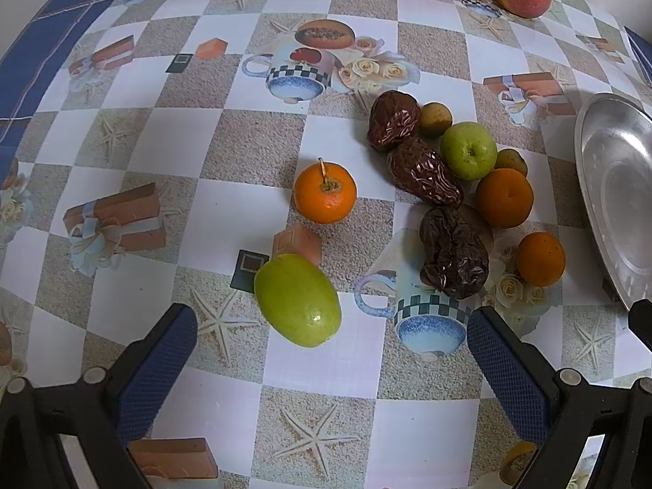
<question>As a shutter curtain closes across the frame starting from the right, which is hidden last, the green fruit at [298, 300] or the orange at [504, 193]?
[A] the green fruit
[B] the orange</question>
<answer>[A] the green fruit</answer>
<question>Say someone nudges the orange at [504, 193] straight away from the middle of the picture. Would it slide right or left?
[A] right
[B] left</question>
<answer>[A] right</answer>
